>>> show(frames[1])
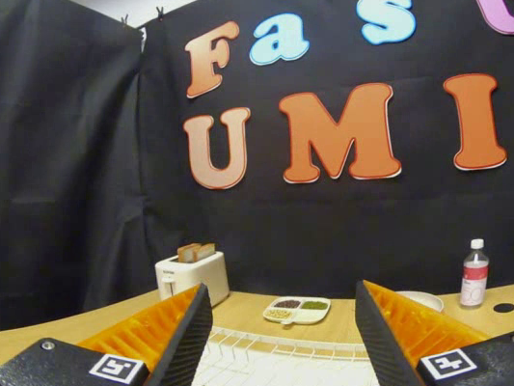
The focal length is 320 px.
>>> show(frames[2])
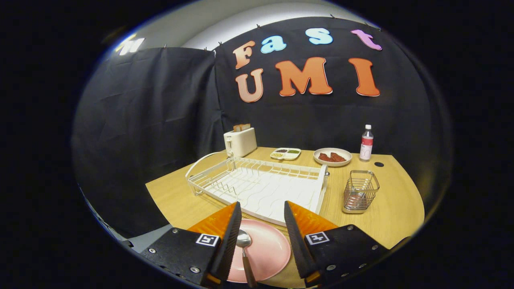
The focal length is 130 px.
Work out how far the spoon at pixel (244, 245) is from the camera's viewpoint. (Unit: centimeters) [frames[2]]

19.9

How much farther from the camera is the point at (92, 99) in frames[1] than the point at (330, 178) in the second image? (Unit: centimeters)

71.8

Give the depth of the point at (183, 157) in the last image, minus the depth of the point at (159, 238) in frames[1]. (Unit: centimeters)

-20.9

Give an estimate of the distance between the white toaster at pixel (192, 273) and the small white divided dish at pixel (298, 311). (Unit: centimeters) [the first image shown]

28.1

